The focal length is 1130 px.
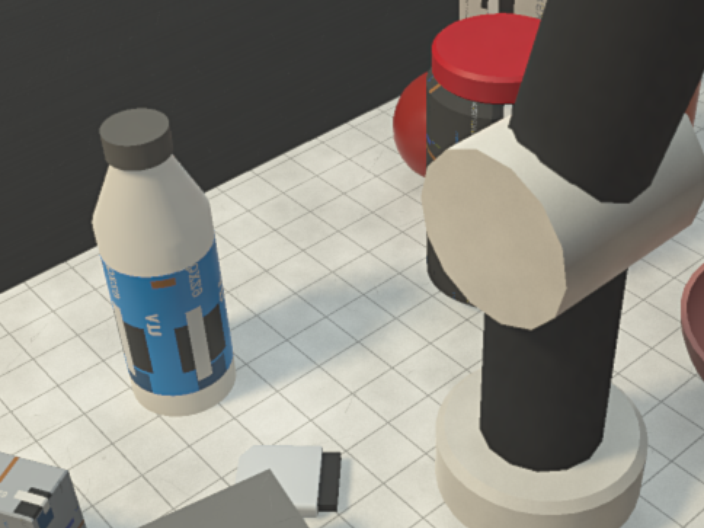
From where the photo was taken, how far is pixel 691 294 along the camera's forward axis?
558mm

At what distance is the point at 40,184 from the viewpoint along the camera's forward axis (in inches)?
40.27

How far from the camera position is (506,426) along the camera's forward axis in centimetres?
47.6

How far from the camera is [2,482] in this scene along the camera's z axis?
1.453 ft

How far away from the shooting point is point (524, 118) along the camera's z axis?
15.07 inches

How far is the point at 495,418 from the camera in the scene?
1.574 ft

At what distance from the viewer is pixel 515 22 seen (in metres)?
0.566
